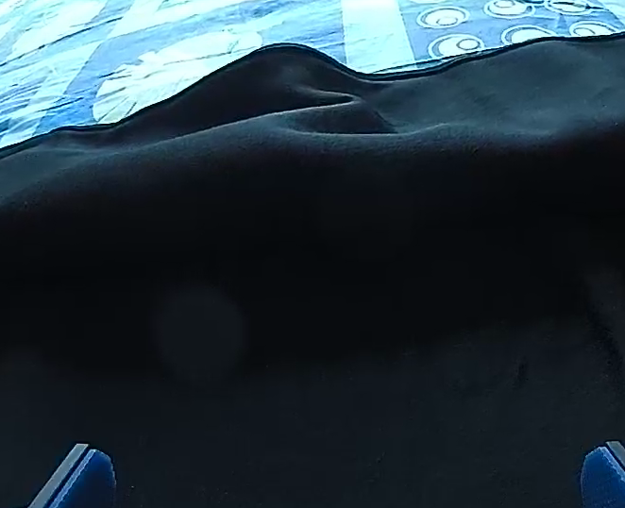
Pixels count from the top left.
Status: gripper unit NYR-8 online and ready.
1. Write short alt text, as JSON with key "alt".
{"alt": "Black fabric with a raised fold lying in front of a blue and white patterned cloth, with two blue gripper tips at the bottom corners."}
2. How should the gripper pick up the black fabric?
Pinch the raised fold, lift gently
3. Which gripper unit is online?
NYR-8
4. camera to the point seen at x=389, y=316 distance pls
0.187 meters.
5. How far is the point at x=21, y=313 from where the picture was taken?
0.227 meters.
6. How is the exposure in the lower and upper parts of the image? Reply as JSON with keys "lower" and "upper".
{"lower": "very dark", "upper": "bright"}
